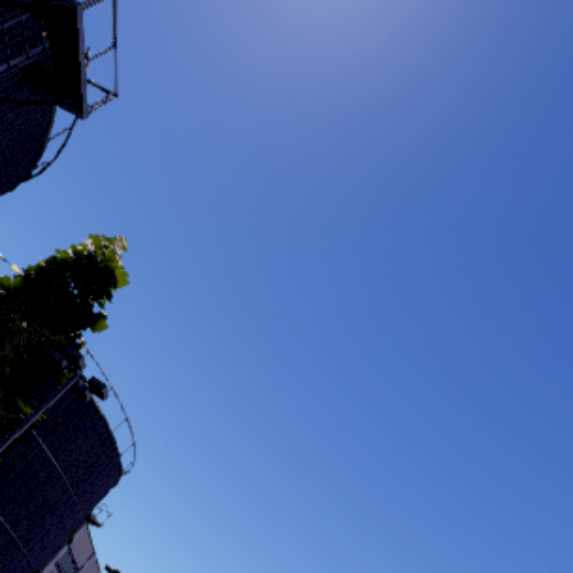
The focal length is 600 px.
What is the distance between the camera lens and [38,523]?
23760mm

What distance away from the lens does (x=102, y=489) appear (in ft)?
91.7

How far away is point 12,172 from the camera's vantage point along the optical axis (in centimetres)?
1595

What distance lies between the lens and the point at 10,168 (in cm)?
1561

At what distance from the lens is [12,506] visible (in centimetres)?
2226

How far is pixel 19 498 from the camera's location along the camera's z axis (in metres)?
22.5
